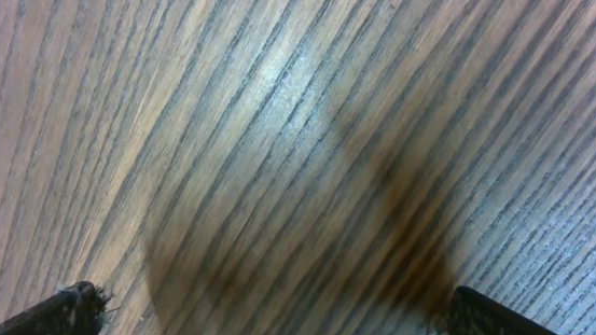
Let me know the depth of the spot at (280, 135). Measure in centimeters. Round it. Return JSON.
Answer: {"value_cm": 10}
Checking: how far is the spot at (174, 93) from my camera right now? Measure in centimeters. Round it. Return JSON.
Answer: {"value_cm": 11}
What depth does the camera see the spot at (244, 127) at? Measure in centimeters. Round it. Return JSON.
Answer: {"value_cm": 11}
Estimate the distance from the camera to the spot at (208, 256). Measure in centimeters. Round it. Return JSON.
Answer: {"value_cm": 11}
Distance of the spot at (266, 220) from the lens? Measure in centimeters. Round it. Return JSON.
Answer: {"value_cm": 11}
